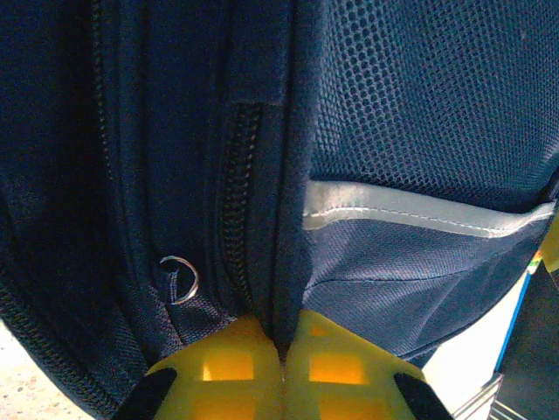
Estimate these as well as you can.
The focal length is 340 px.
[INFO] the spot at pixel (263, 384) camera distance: 6.0 centimeters.
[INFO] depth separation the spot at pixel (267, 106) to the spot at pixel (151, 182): 2.0 centimeters.
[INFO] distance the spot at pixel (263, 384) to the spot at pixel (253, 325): 2.3 centimeters.
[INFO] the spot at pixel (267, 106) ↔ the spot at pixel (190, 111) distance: 2.3 centimeters.
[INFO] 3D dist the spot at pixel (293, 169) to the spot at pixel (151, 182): 4.0 centimeters.
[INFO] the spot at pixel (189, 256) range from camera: 9.6 centimeters.
